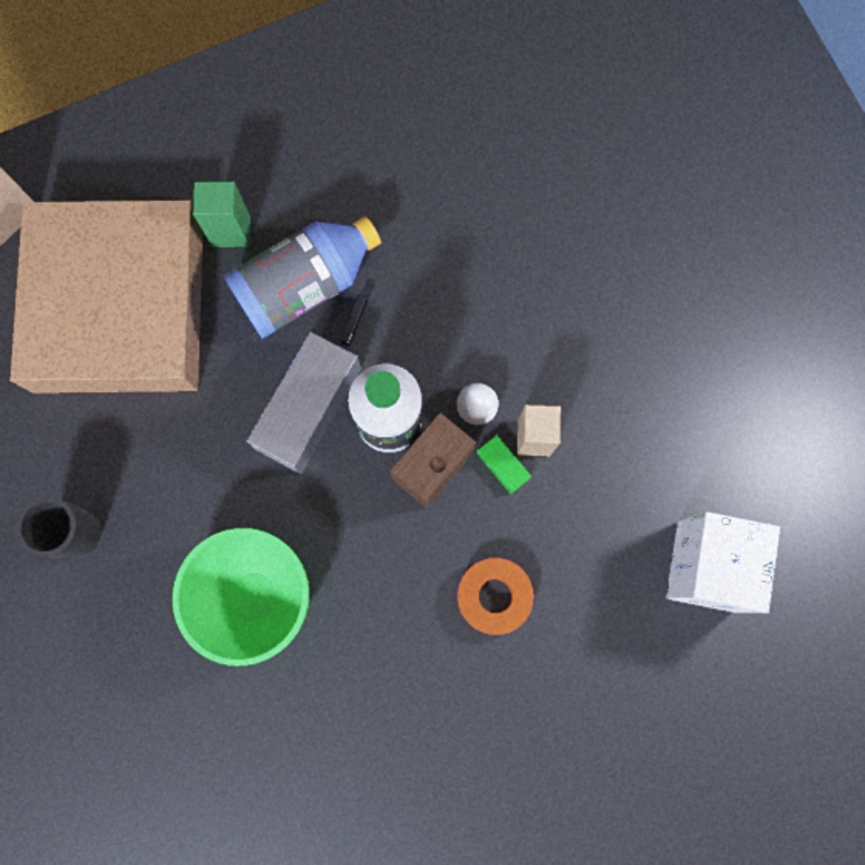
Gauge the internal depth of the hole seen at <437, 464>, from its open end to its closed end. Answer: 5 mm
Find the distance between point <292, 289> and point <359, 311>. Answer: 74 mm
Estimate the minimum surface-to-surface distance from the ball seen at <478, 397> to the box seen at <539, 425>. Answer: 23 mm
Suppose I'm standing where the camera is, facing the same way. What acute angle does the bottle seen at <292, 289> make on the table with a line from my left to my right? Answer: 33 deg
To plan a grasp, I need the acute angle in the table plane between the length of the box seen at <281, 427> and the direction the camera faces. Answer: 27 deg
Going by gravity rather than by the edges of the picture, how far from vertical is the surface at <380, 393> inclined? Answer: 90 deg
